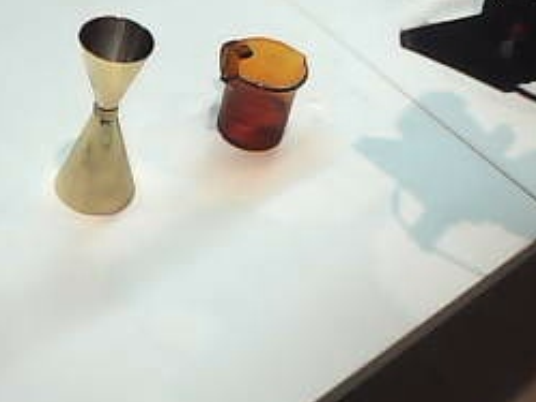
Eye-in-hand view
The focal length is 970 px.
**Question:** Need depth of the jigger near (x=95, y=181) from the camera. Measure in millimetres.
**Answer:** 617mm

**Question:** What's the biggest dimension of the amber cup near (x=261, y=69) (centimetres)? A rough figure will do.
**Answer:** 8cm

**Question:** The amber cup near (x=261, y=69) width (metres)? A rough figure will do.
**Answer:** 0.05m

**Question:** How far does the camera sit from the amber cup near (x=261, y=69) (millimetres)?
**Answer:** 676mm

